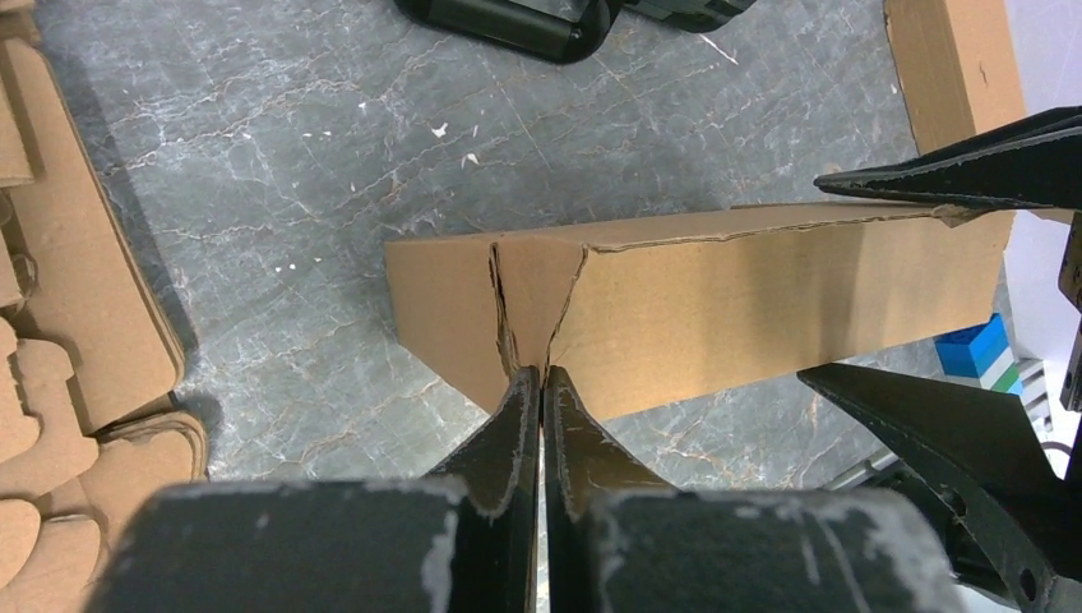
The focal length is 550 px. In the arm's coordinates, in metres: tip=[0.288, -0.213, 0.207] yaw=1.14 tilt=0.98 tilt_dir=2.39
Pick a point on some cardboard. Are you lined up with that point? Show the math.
Cardboard: at (61, 454)
Where the gripper would land if it went straight down: (475, 362)
Error right in the image ≈ -0.152 m
Error up in the image ≈ -0.040 m
Image right, in the arm's axes = (cos(yaw), sin(yaw)) = (cos(1.14), sin(1.14)) = (0.418, 0.909)
Image up, in the arm's axes = (-sin(yaw), cos(yaw)) = (-0.909, 0.418)
Move = error right × image right + error up × image up = -0.152 × (0.418, 0.909) + (-0.040) × (-0.909, 0.418) = (-0.027, -0.155) m
New position = tip + move = (0.288, -0.213) + (-0.027, -0.155) = (0.261, -0.368) m
Length of the move = √((-0.027)² + (-0.155)²) = 0.157 m
Lined up (within 0.02 m)? 0.157 ≥ 0.02, so no
